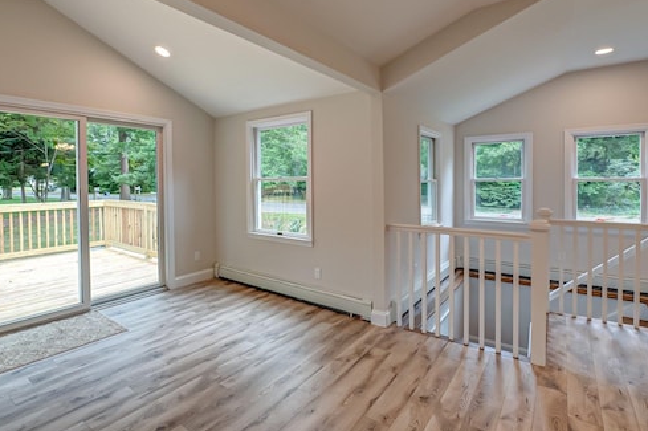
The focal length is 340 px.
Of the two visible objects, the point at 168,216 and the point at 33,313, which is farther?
the point at 168,216

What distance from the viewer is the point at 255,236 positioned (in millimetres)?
4415

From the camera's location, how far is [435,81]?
335 cm

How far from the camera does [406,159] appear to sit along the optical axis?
3743mm

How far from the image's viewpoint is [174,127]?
13.7 feet

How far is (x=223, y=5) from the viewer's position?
5.87 ft

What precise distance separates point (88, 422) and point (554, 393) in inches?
111

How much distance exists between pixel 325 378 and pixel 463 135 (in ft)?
14.0

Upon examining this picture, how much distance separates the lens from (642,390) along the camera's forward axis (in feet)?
7.70

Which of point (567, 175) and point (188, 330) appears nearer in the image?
point (188, 330)

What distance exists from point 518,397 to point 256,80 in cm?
343

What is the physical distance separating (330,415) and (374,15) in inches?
106

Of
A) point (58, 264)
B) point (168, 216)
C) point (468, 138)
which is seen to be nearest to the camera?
point (58, 264)

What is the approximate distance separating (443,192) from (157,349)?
13.0ft

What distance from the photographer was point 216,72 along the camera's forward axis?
11.5 ft

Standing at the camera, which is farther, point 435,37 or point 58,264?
point 58,264

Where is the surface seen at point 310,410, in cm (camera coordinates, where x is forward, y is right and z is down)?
(214, -9, 115)

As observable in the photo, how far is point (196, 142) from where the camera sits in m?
4.49

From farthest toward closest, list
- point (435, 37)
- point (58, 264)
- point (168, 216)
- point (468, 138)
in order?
point (468, 138)
point (168, 216)
point (58, 264)
point (435, 37)

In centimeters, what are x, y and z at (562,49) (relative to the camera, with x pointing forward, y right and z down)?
(360, 251, -176)

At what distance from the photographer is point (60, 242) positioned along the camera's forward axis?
11.3ft

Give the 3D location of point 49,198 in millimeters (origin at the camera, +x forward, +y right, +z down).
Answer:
(3336, -2759, -183)

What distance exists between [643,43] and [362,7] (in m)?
3.29
